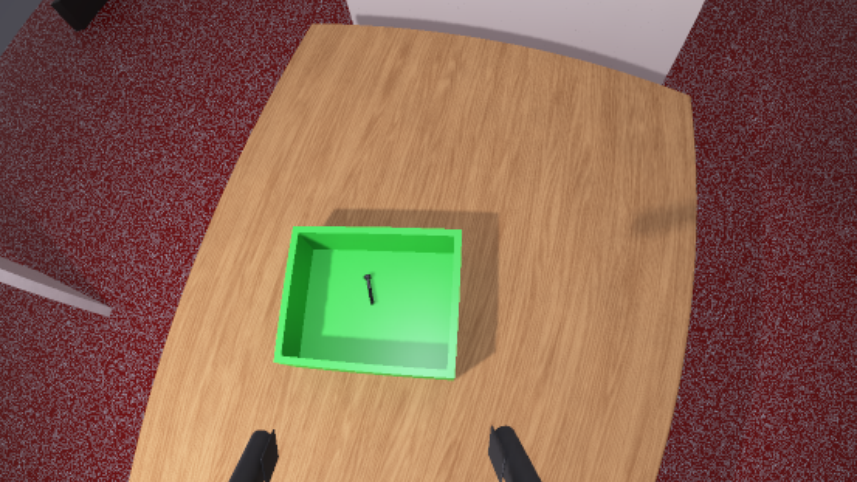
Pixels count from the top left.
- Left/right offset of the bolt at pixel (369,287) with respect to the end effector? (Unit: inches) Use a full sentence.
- I need to move sideways to line up with the bolt at pixel (369,287), and the move is 0.4 in to the left.
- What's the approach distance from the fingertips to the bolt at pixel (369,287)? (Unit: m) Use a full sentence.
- The fingertips would come level with the bolt at pixel (369,287) after a forward move of 0.263 m.
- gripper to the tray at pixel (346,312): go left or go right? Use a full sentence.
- With respect to the fingers, the tray at pixel (346,312) is located on the left.
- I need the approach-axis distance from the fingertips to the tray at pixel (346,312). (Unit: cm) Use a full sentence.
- In the pointing direction, the distance still to close between the jaws and the tray at pixel (346,312) is 26.2 cm.
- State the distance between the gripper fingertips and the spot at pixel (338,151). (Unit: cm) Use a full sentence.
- Distance from the claw tips to the spot at pixel (338,151) is estimated at 38.0 cm.
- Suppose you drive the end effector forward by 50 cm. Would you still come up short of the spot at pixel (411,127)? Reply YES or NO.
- NO
